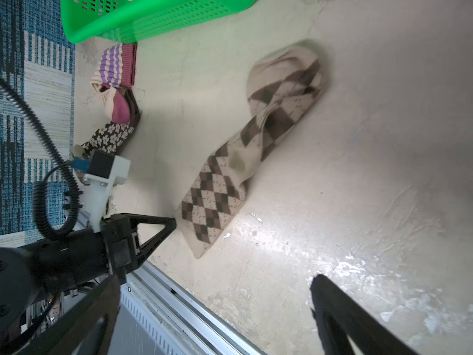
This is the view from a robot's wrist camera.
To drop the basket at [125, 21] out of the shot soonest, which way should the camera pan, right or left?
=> right
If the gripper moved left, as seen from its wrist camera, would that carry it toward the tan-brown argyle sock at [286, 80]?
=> no
